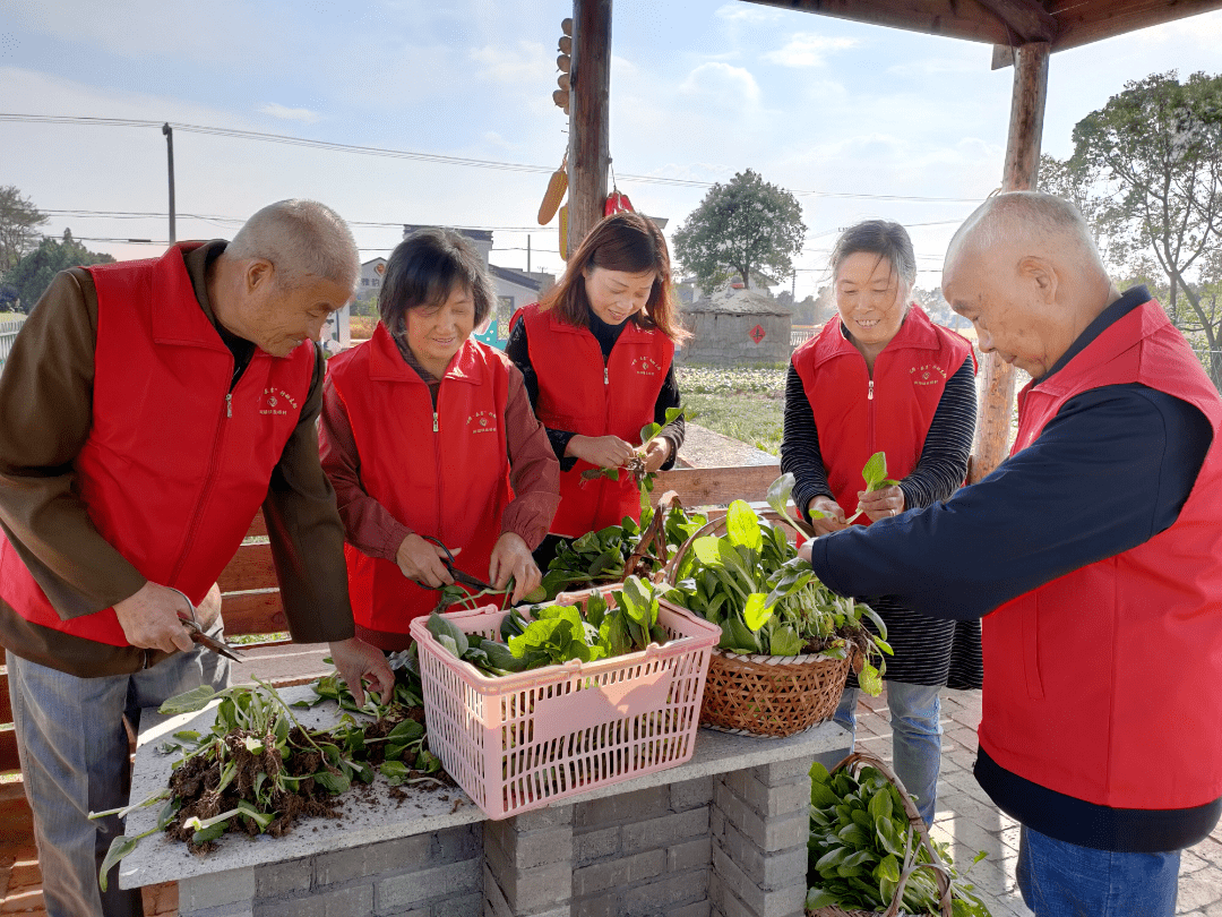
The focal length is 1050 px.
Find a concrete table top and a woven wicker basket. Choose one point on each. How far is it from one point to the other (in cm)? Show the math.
Concrete table top: at (378, 798), depth ≈ 147.5 cm
Woven wicker basket: at (766, 677), depth ≈ 156.8 cm
Gap across the image ≈ 58.2 cm
Depth gap = 156.8 - 147.5 = 9.3 cm
Total distance = sqrt(gap across the image^2 + depth gap^2) = sqrt(58.2^2 + 9.3^2) = 58.9 cm
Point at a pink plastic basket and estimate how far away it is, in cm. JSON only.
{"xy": [562, 713], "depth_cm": 139.4}
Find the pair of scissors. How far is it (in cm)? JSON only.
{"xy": [455, 571], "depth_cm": 179.6}
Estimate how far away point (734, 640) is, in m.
1.589
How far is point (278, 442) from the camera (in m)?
1.732
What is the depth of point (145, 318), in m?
1.608
